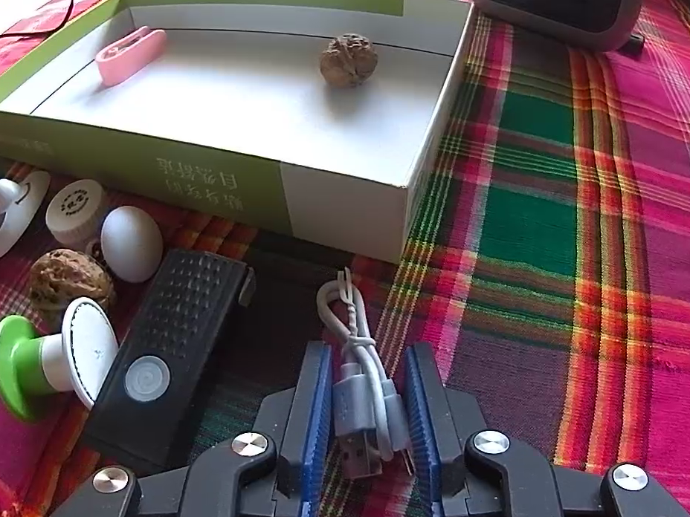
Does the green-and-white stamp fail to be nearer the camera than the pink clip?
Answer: no
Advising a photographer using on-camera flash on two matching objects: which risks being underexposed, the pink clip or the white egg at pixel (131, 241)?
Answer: the pink clip
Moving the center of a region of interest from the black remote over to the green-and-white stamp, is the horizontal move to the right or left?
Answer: left
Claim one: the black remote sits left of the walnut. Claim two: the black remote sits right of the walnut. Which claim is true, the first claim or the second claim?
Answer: the first claim
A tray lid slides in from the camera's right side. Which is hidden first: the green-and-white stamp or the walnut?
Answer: the walnut
